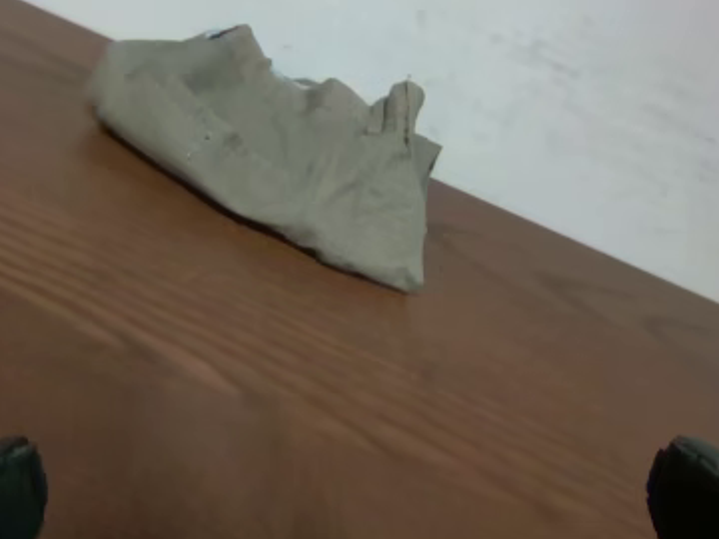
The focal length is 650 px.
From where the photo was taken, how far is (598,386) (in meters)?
0.46

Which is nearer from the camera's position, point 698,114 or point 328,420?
point 328,420

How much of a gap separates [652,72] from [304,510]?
1.544ft

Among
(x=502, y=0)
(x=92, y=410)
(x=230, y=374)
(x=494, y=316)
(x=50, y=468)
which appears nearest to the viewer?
(x=50, y=468)

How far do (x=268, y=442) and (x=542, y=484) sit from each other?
155 mm

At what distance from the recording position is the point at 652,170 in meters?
0.60

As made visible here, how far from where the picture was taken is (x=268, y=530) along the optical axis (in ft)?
0.91

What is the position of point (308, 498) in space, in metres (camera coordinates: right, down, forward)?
(-0.023, 0.103, 0.296)

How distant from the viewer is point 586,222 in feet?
2.08

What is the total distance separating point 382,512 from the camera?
30.6cm

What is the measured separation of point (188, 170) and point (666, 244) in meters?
0.46

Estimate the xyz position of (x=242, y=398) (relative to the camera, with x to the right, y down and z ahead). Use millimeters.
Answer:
(-59, 64, 327)

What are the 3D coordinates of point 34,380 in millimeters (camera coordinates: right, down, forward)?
(-145, 49, 288)

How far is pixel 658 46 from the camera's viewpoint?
21.34 inches

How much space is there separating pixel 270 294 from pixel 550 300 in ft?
0.81

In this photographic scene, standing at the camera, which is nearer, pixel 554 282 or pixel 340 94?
pixel 340 94

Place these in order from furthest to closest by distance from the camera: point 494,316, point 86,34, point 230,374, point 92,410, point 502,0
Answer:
point 86,34
point 502,0
point 494,316
point 230,374
point 92,410

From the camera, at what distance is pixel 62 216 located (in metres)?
0.38

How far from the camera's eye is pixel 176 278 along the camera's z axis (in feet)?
1.24

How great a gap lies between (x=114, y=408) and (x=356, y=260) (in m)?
0.19

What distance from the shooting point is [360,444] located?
1.093ft

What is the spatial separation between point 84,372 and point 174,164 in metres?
0.18

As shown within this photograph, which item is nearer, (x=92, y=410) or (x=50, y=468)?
(x=50, y=468)
